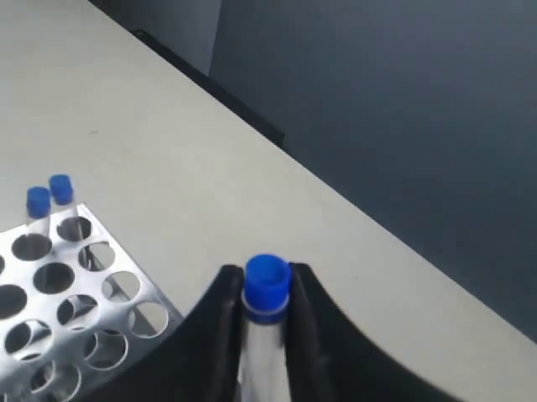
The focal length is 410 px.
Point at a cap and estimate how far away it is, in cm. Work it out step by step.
Position in the image: (62, 192)
Endpoints: (57, 174), (66, 204)
Span in the image = √((66 − 57)² + (204 − 174)²) = 31 px
Real span ≈ 1.9 cm
Depth = focal length × real span / span in the image = 410 × 1.9 / 31 = 25.1 cm
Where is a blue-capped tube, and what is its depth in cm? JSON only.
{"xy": [267, 278], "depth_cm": 10.4}
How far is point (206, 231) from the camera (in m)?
0.428
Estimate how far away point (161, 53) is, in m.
1.199
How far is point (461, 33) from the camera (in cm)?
66.9
